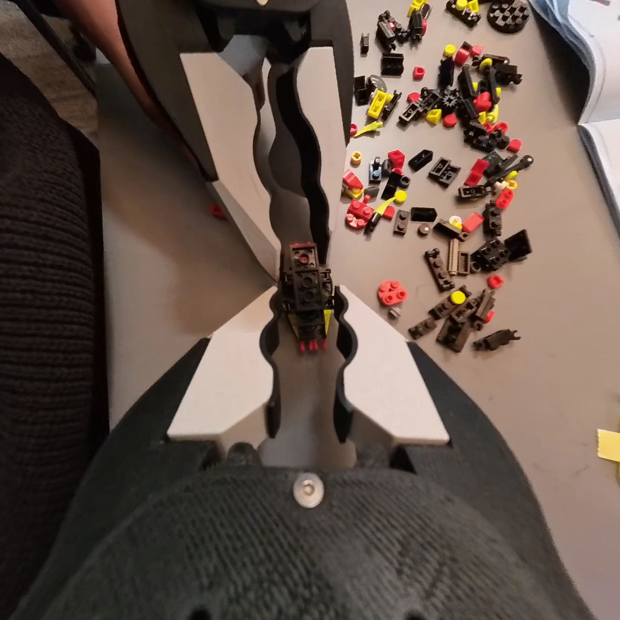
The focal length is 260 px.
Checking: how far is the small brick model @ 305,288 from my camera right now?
Roughly 14.4 centimeters.

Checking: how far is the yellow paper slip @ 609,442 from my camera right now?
Roughly 15.4 centimeters.

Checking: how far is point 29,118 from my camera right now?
Roughly 14.6 centimeters.

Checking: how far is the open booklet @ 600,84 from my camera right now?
Roughly 18.0 centimeters.

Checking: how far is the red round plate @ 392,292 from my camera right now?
Roughly 16.3 centimeters.

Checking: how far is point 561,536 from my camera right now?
Roughly 14.6 centimeters.

